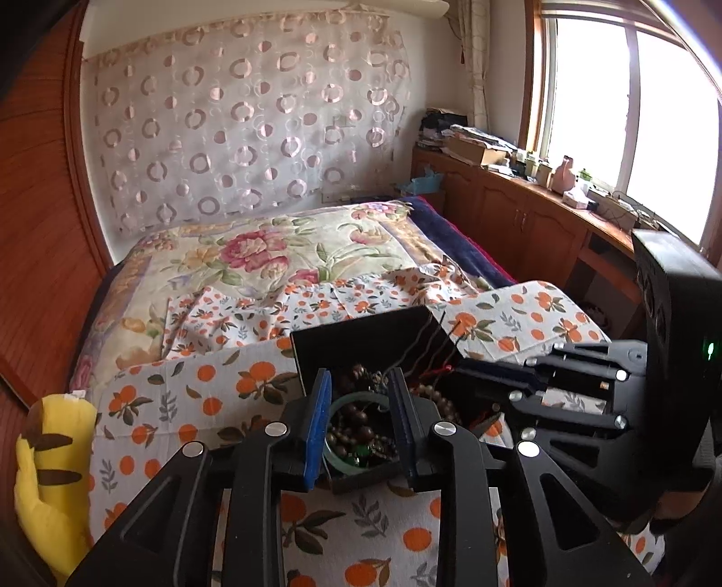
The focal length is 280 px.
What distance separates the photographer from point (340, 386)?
0.719 feet

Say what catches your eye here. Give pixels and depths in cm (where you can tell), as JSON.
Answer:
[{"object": "green bangle", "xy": [354, 397]}, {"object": "black box", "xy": [361, 334], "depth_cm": 24.7}]

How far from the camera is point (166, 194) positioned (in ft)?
4.80

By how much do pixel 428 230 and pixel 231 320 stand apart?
0.91 m

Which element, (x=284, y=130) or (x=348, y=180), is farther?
(x=348, y=180)

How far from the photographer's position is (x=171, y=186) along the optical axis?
144.9 centimetres

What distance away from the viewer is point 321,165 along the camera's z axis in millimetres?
1815

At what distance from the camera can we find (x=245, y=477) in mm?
54

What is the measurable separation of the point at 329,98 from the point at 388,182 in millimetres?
817

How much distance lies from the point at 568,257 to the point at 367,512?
4.585 feet

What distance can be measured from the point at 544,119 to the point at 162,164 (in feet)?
8.59

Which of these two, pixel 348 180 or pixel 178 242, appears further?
pixel 348 180

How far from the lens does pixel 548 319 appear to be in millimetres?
334

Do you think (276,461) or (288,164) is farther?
(288,164)

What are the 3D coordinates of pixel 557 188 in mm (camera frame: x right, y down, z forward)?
(1111, -670, 1174)

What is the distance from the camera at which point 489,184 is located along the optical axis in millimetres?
1412

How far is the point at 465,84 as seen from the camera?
151.9cm

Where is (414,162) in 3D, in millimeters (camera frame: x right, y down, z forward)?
(435, -1176, 2013)
